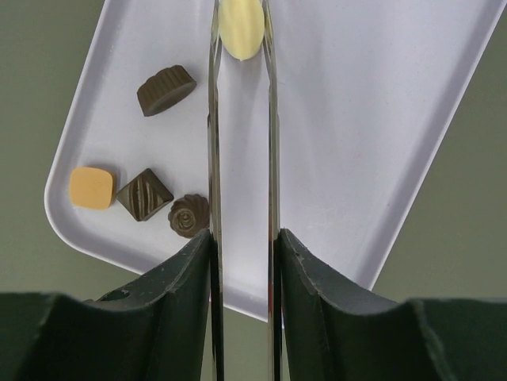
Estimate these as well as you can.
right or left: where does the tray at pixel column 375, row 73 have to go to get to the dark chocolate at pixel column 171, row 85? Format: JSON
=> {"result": "left"}
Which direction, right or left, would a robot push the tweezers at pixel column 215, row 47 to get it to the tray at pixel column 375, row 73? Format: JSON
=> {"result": "right"}
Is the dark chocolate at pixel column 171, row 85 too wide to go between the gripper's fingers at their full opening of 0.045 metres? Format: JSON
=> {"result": false}
